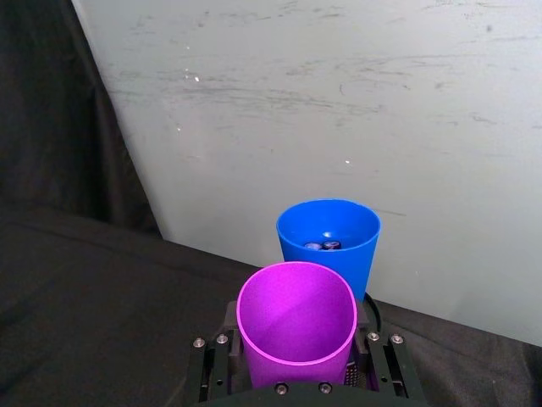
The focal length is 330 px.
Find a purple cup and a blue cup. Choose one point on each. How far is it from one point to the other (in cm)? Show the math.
Purple cup: at (296, 305), depth ≈ 16.5 cm
Blue cup: at (318, 220), depth ≈ 24.1 cm
Difference in the image plane ≈ 4.4 cm
Depth difference = 24.1 - 16.5 = 7.6 cm
Total distance = √(difference in the image plane² + depth difference²) = √(4.4² + 7.6²) = 8.8 cm
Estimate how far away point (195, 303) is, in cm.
39.8
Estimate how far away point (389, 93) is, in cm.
51.9
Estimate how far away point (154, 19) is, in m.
0.67
